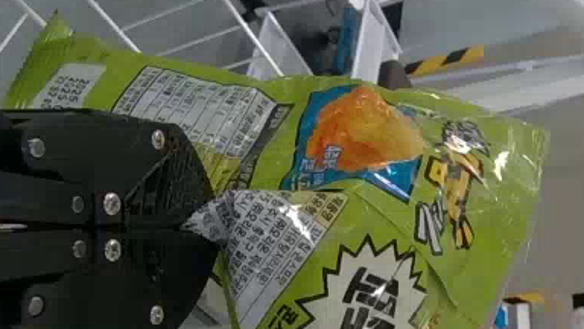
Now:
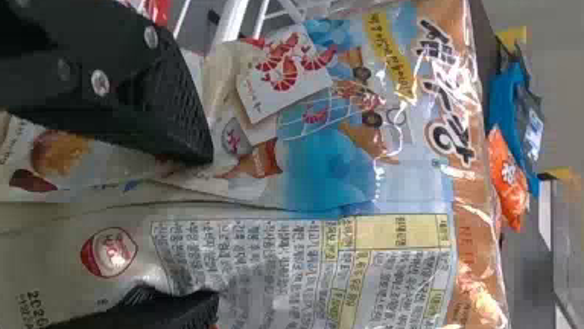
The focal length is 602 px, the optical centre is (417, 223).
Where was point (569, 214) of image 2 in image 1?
[549, 325]
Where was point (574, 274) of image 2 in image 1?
out of view
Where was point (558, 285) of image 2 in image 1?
out of view
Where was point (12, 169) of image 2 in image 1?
out of view
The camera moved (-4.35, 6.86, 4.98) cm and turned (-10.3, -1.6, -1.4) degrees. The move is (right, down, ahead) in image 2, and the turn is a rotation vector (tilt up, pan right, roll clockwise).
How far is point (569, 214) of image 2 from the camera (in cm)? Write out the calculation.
Match in image 1: (549, 325)
Lens distortion: small
Corrected for the turn = (549, 325) rotated by (10.3, 1.6, 1.4) degrees = (564, 219)
Shift in x = 564 − 569 = -5 px, too small to triangulate
Estimated depth ≈ 562.6 cm
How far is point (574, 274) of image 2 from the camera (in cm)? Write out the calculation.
Match in image 1: out of view, so can't triangulate
Estimated depth ≈ 550.1 cm
